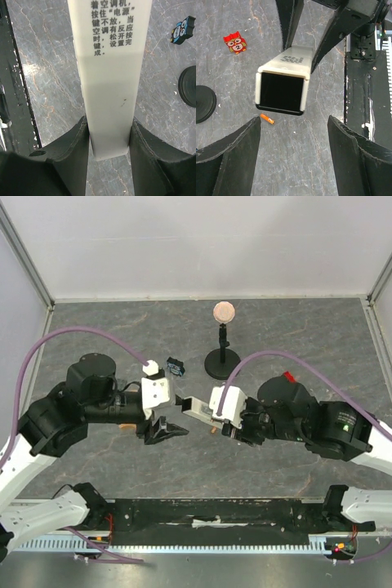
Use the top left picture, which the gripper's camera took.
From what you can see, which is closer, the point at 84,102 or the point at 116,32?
the point at 116,32

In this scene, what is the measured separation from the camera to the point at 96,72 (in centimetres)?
7.5

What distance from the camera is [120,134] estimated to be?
0.383 feet

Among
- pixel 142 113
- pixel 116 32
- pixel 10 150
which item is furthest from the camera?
pixel 142 113

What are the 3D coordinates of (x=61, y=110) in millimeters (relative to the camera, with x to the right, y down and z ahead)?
(-79, 28, 396)

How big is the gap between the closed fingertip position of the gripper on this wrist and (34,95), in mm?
280

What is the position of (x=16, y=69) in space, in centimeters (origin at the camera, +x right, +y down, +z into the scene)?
(-17.0, -6.0, 38.3)

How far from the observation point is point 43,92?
0.391 meters

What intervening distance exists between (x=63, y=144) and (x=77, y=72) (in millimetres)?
334

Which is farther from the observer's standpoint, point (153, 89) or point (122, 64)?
point (153, 89)

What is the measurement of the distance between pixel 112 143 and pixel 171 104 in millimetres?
373

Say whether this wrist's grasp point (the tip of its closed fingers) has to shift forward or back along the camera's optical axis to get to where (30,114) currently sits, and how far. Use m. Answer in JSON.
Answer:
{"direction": "forward", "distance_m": 0.234}

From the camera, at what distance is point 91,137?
11.6 cm

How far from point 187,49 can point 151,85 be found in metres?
0.154

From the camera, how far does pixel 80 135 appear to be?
0.325ft

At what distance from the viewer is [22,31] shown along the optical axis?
392 mm

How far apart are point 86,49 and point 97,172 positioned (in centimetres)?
38.5

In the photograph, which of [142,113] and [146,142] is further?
[142,113]

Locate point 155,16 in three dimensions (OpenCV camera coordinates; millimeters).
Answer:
(152, -217, 456)

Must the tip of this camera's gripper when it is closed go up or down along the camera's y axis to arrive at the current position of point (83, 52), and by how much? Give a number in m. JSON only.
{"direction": "up", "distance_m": 0.035}

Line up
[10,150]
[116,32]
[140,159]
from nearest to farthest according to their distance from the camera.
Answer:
[116,32]
[140,159]
[10,150]

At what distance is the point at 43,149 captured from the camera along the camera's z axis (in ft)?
0.264

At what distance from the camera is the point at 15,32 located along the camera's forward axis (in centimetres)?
38.8

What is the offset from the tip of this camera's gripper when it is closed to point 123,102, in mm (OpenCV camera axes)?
(4, -15, -56)

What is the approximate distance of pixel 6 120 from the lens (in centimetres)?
37.3

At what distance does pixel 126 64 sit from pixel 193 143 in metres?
0.473

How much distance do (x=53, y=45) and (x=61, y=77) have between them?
0.074 metres
